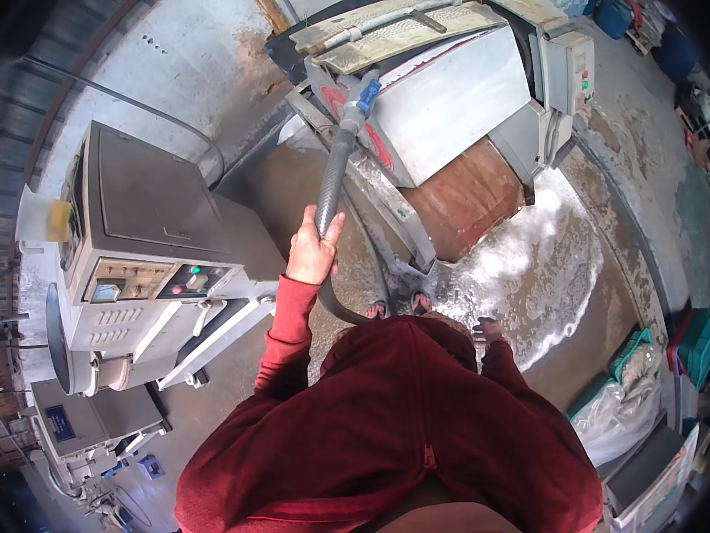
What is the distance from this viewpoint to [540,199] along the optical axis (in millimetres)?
1230

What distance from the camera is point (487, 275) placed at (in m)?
1.240

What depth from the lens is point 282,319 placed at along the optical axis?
333mm

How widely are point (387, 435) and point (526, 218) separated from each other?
4.565 feet

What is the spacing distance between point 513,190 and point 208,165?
1846 millimetres

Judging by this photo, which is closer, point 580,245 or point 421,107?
point 421,107

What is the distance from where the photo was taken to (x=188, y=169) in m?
0.806

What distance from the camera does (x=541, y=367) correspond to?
1167 millimetres

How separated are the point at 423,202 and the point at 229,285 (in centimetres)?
80.2

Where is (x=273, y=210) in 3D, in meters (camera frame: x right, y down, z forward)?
(-0.451, -0.313, 1.449)

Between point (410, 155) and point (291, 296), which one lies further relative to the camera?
point (410, 155)

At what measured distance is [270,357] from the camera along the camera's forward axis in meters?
0.340

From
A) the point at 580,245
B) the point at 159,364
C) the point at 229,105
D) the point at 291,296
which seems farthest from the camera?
the point at 229,105

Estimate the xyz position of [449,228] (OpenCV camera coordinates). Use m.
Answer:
(0.385, -0.154, 1.056)

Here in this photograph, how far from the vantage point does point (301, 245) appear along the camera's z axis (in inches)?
13.49

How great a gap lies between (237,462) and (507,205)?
4.118ft

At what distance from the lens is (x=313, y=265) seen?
0.335m

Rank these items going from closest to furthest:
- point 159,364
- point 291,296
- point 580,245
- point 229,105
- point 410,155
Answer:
point 291,296 → point 410,155 → point 159,364 → point 580,245 → point 229,105

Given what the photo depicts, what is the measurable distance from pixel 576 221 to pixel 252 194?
1.931 meters

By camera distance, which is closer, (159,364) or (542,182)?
(159,364)

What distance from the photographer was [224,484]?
121 millimetres

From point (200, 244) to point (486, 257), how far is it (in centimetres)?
124.1

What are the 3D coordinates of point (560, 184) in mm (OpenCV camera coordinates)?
(1170, -465, 1165)
